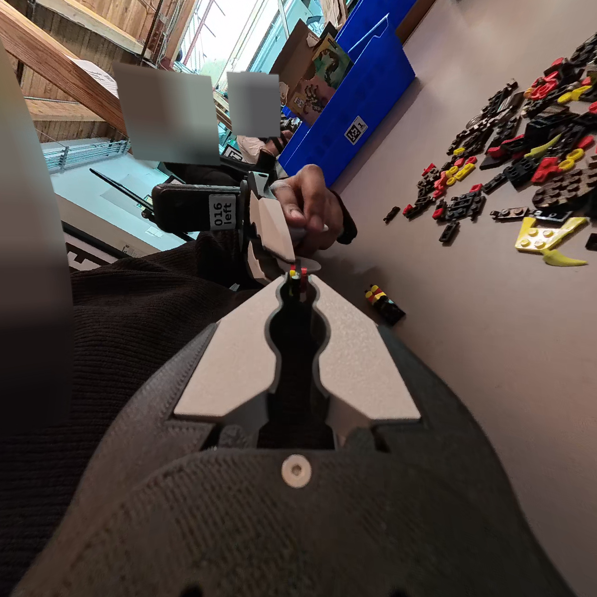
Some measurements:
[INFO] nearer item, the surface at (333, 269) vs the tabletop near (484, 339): the tabletop near (484, 339)
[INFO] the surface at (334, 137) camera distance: 48.5 centimetres
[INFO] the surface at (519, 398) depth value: 13.3 centimetres
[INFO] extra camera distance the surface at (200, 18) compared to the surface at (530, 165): 467.9 centimetres
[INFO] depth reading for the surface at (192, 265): 44.0 centimetres
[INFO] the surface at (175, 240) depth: 428.8 centimetres
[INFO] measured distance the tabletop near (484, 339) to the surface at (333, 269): 22.2 centimetres
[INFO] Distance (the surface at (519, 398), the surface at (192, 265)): 44.6 centimetres
